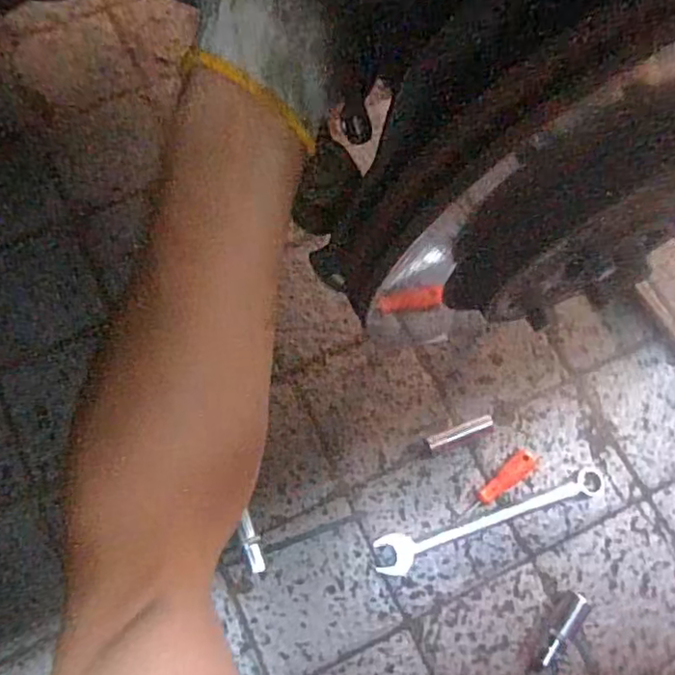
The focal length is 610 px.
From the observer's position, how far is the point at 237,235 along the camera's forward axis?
0.309 m

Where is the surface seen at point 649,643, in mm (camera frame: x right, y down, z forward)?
(333, 327, 630)

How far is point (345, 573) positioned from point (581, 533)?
268 millimetres

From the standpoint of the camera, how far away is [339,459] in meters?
0.700

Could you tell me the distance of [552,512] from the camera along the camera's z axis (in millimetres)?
678

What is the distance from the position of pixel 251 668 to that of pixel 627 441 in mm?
493

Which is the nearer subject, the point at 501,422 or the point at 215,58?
the point at 215,58

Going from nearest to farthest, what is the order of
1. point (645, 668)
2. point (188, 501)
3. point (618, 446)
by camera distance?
1. point (188, 501)
2. point (645, 668)
3. point (618, 446)

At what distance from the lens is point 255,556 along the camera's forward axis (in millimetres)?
646

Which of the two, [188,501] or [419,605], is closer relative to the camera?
[188,501]

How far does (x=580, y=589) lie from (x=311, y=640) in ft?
0.968

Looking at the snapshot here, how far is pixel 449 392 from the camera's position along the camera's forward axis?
72.9cm

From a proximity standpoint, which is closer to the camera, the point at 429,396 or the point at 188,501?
the point at 188,501

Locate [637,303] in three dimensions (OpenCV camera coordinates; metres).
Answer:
(0.382, -0.043, 0.778)

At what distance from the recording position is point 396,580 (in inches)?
25.62

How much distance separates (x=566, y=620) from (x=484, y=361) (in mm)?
299

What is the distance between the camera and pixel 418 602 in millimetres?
644

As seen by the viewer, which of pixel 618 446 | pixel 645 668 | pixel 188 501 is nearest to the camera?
pixel 188 501

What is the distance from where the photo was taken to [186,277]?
0.985 ft

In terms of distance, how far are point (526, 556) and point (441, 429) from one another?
0.551 ft

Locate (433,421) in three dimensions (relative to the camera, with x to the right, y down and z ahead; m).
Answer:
(0.114, 0.100, 0.717)

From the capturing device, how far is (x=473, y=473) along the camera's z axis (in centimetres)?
69.3

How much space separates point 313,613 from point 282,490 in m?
0.137
